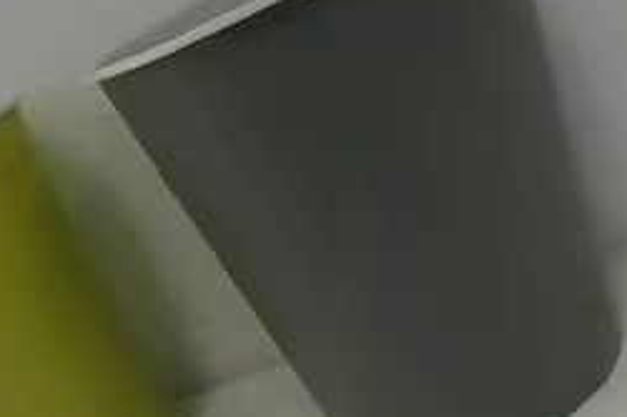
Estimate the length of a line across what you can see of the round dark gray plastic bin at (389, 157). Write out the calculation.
Actual span ≈ 15.8 cm
Opposite edges: (238, 285), (559, 119)
Span in the image = √((559 − 238)² + (285 − 119)²) = 361 px
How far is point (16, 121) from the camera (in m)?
0.501
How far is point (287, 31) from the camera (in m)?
0.349
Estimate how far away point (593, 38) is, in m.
0.525
